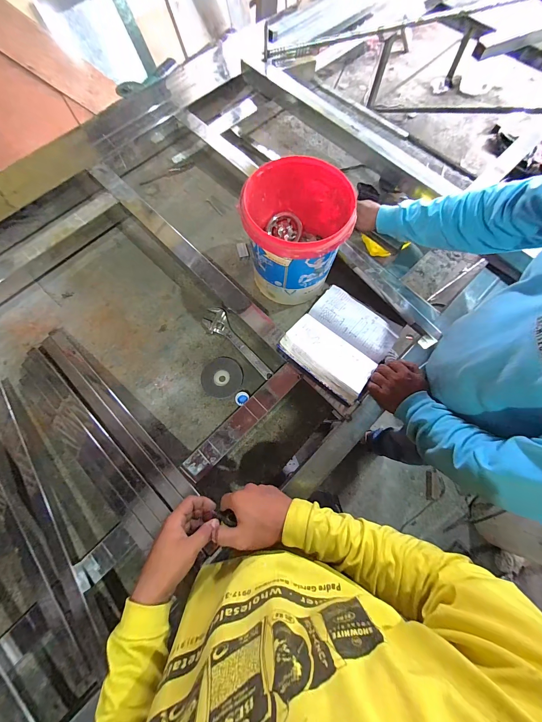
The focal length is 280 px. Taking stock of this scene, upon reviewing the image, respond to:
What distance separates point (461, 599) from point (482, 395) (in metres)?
0.32

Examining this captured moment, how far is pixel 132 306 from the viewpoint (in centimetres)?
73.2

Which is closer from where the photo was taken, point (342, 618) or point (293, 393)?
point (342, 618)

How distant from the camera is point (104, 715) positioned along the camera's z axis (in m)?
0.30

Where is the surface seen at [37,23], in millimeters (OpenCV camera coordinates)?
(-1016, -1470, 1203)

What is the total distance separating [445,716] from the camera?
16.1cm

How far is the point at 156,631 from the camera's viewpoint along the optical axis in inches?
13.84

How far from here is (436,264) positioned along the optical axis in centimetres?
77.9

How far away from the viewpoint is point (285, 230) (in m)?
0.68

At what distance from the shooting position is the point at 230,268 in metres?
0.78

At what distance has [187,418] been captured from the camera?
0.65 meters

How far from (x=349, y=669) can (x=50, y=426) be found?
0.72 meters

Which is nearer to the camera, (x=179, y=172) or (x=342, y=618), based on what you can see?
(x=342, y=618)

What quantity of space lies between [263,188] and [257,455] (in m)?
0.58

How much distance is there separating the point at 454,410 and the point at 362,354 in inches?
8.40

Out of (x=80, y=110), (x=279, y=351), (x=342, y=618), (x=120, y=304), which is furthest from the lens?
(x=80, y=110)

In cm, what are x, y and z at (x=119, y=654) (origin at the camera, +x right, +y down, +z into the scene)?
(-17.9, 34.8, 32.8)

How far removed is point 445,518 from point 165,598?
138.1 centimetres

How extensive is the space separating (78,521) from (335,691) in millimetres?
618

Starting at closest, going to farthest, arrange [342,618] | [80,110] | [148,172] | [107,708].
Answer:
[342,618]
[107,708]
[148,172]
[80,110]

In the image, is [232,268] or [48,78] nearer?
[232,268]

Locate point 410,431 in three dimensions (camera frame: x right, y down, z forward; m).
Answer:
(0.283, 0.142, 0.563)

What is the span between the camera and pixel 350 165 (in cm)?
88.1
